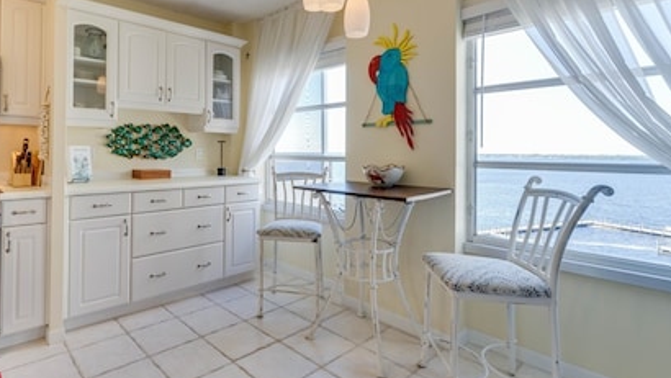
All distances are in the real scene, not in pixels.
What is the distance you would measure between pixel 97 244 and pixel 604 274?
291 cm

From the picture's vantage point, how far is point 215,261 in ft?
10.1

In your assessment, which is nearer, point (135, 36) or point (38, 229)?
point (38, 229)

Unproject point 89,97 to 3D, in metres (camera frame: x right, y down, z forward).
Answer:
(-1.87, -0.69, 2.46)

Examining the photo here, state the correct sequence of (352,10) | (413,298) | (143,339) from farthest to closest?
(413,298) → (143,339) → (352,10)

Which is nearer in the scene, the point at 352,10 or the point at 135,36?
the point at 352,10

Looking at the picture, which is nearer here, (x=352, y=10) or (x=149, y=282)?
(x=352, y=10)

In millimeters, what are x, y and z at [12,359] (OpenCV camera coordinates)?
(-1843, 973, 1917)

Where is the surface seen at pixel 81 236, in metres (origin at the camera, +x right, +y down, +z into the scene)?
(-1.69, 0.32, 2.24)

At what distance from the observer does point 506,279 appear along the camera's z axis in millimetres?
1916

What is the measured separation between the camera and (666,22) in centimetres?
186

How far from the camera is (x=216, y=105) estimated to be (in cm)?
335

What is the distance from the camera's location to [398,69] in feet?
8.46

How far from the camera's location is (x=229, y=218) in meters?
3.15

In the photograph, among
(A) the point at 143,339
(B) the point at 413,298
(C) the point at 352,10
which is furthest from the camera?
(B) the point at 413,298

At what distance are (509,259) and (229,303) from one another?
193cm

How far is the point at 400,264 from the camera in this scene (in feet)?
9.04

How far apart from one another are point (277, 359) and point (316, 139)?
1.87m

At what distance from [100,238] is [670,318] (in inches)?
122

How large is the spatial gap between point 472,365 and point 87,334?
2331 mm

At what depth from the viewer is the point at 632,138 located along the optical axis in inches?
78.7

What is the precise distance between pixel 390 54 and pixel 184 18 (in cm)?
208

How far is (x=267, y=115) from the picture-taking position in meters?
3.39
